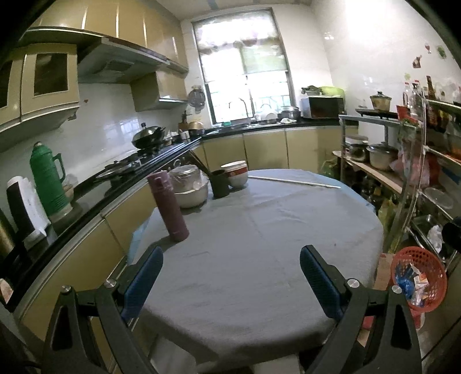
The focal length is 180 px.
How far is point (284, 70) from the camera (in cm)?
180.2
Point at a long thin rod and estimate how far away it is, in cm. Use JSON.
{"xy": [294, 182], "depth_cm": 75.9}
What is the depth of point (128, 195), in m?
0.72
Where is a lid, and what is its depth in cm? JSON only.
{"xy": [186, 169], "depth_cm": 69.2}
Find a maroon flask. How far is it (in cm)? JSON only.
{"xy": [168, 206], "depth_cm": 48.7}
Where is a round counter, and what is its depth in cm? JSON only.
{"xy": [259, 244], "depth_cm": 45.8}
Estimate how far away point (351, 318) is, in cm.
4.5
